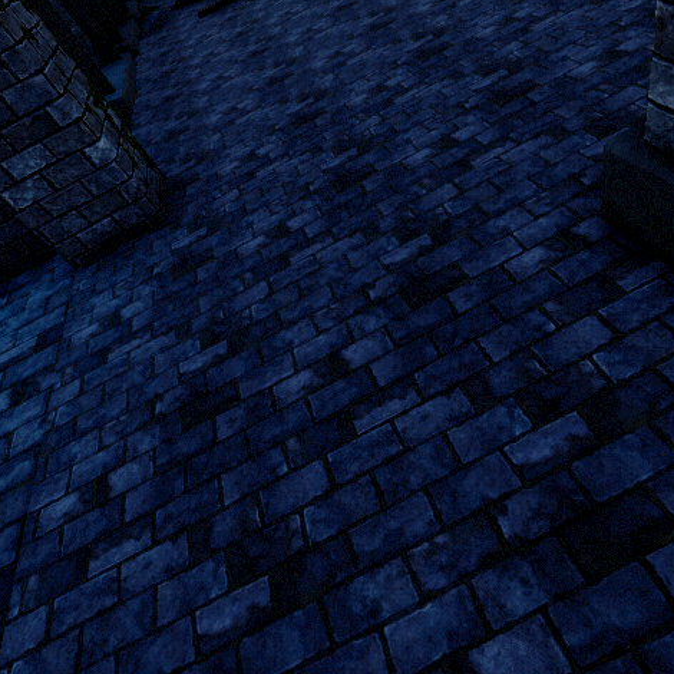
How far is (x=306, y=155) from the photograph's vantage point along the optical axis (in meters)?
4.24

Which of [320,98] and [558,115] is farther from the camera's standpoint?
[320,98]

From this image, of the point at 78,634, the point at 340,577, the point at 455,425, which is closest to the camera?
the point at 340,577

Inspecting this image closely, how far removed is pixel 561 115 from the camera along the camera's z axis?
3166 mm

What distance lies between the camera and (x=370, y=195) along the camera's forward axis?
11.4ft

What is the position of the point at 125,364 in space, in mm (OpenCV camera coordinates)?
(-1470, 180, 3347)

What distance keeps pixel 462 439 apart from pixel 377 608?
747 mm

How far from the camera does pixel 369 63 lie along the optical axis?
5016mm

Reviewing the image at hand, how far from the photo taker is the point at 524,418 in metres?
2.01

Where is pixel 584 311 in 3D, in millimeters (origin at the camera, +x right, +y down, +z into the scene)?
(1229, -130, 2190)

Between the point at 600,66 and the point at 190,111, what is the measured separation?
511 cm

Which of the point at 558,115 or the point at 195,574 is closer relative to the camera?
the point at 195,574

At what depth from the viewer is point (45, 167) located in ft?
12.7

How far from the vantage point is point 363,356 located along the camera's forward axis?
8.42ft

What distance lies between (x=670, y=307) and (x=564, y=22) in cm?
346

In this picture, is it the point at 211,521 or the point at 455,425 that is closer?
the point at 455,425

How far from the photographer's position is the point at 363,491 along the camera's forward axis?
2.11 metres

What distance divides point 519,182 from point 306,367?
72.8 inches

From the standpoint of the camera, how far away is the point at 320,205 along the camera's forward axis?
3637mm

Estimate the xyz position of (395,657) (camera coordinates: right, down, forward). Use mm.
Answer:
(216, 1136, 1711)

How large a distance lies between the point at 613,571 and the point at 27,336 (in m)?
4.49

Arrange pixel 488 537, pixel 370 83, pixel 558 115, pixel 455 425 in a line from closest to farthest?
pixel 488 537, pixel 455 425, pixel 558 115, pixel 370 83

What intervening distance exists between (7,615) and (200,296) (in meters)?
2.06
